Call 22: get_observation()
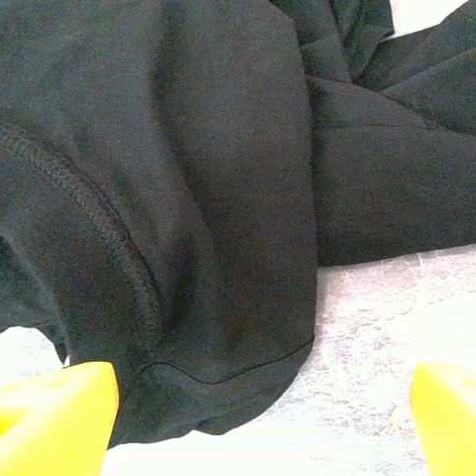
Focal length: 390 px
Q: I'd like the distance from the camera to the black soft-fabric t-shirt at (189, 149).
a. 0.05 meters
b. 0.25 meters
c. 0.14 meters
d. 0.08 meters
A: c.
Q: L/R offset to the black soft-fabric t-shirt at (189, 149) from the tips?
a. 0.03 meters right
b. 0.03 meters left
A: b.
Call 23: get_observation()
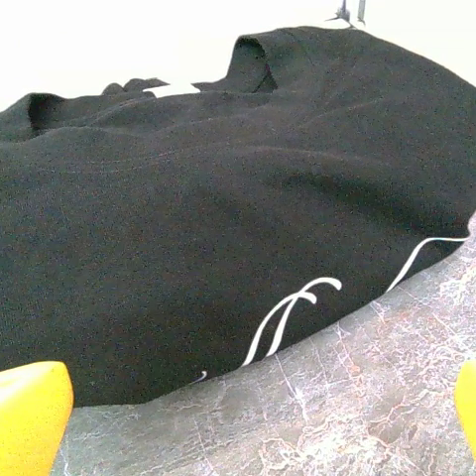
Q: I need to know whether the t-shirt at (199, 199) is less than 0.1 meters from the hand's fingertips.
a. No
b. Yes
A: b.
